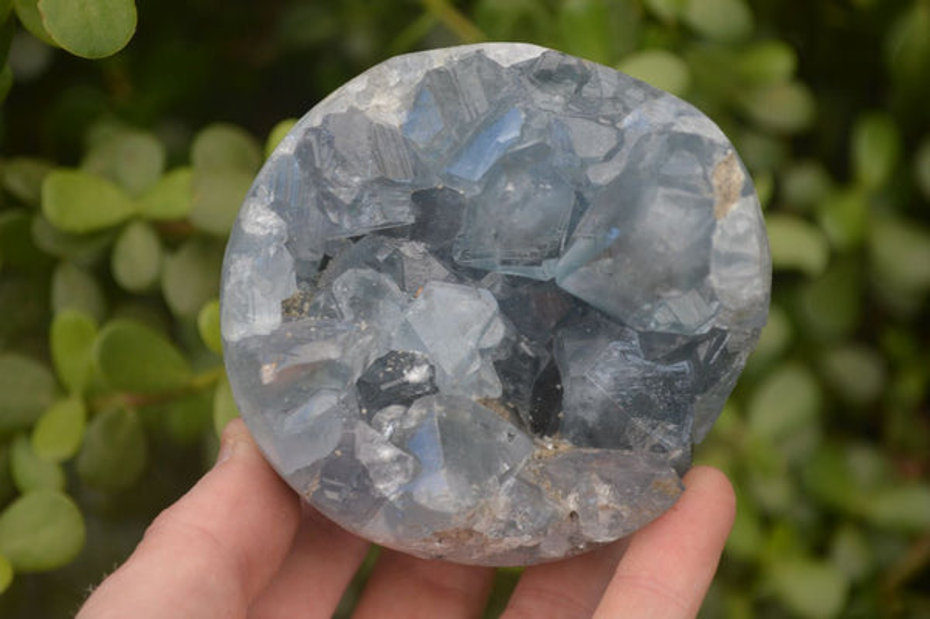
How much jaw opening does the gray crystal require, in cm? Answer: 9.7
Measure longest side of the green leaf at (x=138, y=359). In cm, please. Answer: 2.0
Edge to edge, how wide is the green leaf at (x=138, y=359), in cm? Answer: 1.3
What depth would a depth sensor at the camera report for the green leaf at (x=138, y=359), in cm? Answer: 31.3
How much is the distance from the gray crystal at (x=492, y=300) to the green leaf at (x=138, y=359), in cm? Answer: 7.7
